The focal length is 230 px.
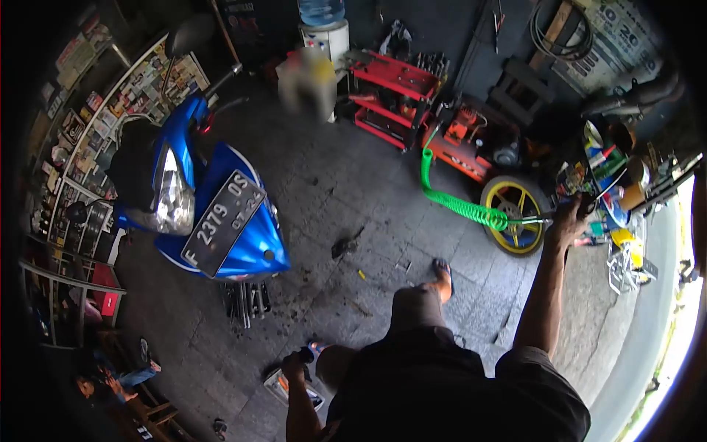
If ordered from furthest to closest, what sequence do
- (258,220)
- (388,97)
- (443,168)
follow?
(443,168) → (388,97) → (258,220)

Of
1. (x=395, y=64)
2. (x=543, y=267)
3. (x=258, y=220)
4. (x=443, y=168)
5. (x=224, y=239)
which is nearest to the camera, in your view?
(x=543, y=267)

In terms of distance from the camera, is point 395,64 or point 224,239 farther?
point 395,64

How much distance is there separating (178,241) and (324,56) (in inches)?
51.19

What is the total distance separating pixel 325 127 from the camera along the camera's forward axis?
153.7 cm

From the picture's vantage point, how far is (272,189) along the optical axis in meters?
1.408

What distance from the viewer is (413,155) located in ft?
4.840

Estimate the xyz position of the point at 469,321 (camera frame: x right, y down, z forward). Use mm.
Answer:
(656, 629, 1200)

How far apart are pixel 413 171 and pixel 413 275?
675 millimetres

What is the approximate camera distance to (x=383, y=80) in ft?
3.688

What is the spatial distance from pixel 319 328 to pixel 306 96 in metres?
1.538

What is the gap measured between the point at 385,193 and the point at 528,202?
898 millimetres

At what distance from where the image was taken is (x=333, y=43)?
1.061 meters

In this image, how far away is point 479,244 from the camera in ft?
4.433

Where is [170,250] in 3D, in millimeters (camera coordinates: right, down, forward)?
(-500, 79, 423)

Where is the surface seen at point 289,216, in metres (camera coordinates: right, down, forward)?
(-0.470, -0.019, 1.378)

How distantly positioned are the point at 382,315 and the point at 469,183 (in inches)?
38.88

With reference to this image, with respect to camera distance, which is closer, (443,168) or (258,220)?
(258,220)

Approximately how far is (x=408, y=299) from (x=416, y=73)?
1.220 m

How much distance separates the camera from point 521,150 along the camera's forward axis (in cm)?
108.2

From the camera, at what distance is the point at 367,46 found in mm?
1175

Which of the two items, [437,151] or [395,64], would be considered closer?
[395,64]

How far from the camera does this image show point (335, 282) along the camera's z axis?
1271mm
